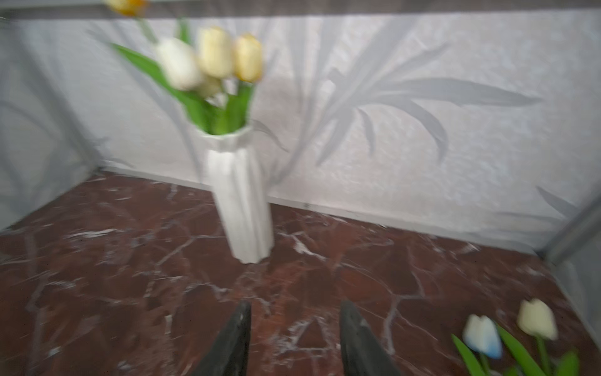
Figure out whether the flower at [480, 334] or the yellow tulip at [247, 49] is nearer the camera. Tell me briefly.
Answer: Should be the yellow tulip.
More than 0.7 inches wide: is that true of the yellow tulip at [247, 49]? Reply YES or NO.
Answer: YES
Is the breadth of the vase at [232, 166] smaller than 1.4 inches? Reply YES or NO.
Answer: NO
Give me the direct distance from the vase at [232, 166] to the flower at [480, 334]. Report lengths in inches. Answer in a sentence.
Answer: I'd say 15.1 inches.
